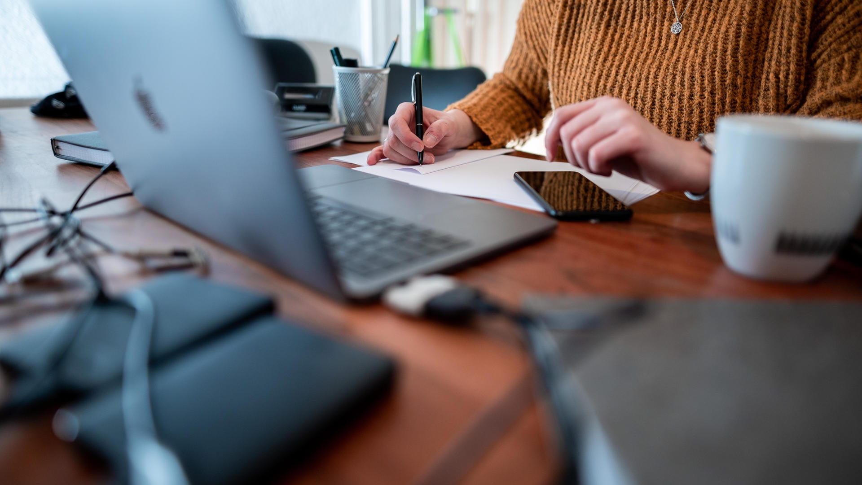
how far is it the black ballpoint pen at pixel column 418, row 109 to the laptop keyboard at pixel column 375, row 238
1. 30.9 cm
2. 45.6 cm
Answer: 1.
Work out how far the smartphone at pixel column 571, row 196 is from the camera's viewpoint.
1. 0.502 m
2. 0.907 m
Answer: 1.
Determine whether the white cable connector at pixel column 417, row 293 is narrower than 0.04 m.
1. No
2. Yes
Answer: 2.
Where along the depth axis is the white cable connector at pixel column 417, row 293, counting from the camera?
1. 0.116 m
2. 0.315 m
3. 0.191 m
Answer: 2.
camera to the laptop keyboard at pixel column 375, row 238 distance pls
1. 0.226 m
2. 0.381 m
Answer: 2.
